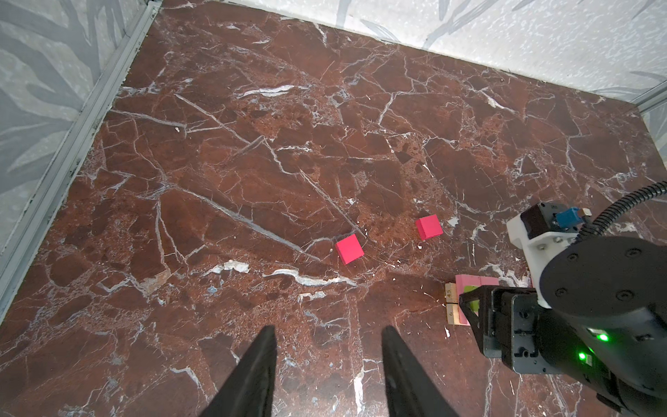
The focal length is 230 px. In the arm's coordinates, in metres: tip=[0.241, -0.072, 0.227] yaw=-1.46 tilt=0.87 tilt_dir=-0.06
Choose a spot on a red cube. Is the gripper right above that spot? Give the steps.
Red cube: at (348, 248)
Going straight down, the gripper lands at: (296, 320)
Error right in the picture ≈ 0.067 m
Error up in the picture ≈ 0.085 m
Picture right, in the arm's axes = (cos(yaw), sin(yaw)) = (cos(-1.46), sin(-1.46)) = (0.111, -0.994)
Picture up, in the arm's axes = (-sin(yaw), cos(yaw)) = (0.994, 0.111)
Move = error right · picture right + error up · picture up = 0.067 · (0.111, -0.994) + 0.085 · (0.994, 0.111) = (0.092, -0.057) m
New position = tip + move = (0.241, -0.072) + (0.092, -0.057) = (0.333, -0.129) m
Length of the move = √(0.092² + (-0.057)²) = 0.108 m
Lined up (within 0.02 m)? 0.108 ≥ 0.02, so no
